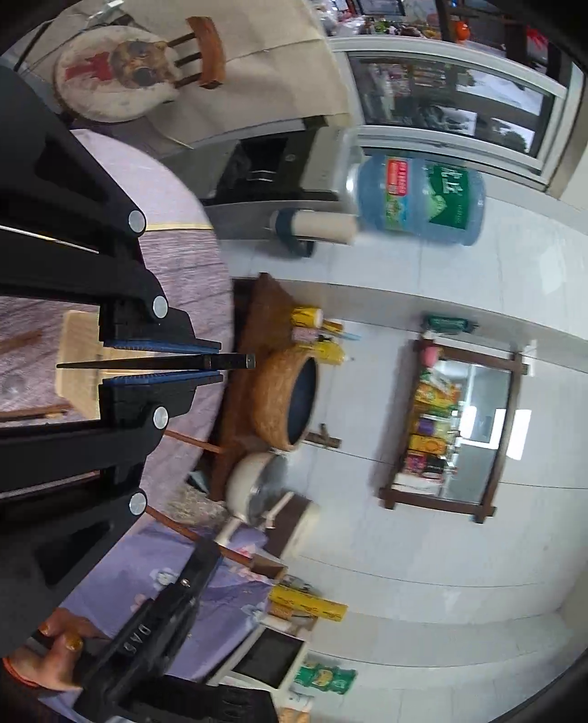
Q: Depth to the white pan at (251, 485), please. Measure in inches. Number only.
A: 31.3
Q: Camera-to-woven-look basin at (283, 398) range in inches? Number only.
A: 32.9
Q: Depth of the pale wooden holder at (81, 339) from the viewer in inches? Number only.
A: 11.0
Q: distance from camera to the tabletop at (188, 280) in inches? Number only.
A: 21.5
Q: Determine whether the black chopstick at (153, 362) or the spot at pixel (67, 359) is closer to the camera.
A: black chopstick at (153, 362)
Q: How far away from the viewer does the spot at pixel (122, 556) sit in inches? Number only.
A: 26.4
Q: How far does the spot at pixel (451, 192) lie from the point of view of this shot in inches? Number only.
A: 21.3
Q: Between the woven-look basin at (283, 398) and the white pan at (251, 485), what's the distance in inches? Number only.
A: 11.6
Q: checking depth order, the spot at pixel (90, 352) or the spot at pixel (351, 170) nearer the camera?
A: spot at pixel (90, 352)
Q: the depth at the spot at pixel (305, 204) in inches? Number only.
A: 27.1
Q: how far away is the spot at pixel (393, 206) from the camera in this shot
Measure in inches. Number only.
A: 25.3
